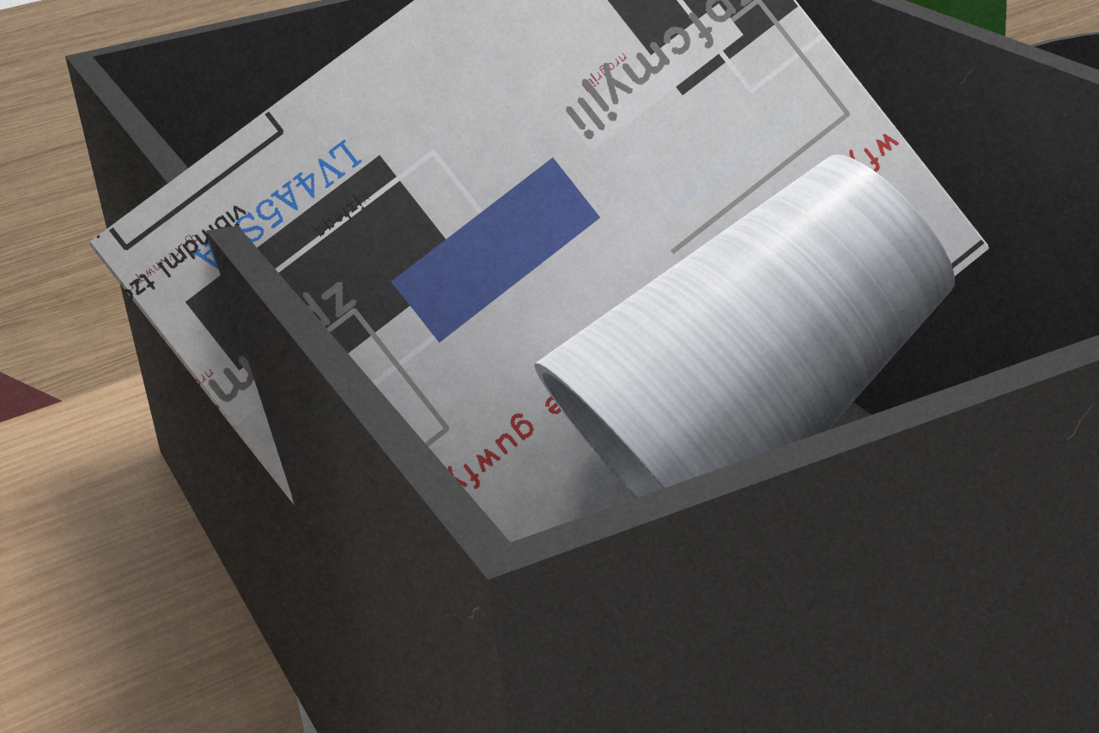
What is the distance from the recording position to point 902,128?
577 millimetres

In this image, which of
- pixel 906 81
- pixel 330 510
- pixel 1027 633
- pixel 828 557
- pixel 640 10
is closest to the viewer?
pixel 828 557

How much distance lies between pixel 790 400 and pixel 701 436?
2.5 cm

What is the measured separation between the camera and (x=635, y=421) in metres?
0.39

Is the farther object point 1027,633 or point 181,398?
point 181,398

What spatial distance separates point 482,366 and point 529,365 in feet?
0.04

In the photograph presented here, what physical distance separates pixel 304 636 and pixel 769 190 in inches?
7.43

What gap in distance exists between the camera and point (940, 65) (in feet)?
1.80

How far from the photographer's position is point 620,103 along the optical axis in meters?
0.46

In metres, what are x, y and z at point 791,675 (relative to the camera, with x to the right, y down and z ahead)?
(0.050, 0.064, 0.341)

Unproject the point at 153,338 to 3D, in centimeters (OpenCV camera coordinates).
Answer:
(-14.5, -1.0, 60.4)

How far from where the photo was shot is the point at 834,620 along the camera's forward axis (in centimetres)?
34.0

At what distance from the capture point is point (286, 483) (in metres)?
0.44

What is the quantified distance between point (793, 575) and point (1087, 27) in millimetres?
3780

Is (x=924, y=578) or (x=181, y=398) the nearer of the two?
(x=924, y=578)

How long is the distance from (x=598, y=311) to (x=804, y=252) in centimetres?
7.3

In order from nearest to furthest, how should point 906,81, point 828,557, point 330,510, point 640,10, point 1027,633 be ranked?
1. point 828,557
2. point 1027,633
3. point 330,510
4. point 640,10
5. point 906,81

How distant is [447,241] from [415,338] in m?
0.03

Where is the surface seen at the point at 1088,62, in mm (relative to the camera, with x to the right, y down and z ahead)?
(245, -138, 750)

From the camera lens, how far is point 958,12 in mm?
3107

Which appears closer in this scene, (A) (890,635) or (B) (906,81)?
(A) (890,635)

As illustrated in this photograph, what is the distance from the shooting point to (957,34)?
0.54 metres

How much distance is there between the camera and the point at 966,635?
0.36 metres
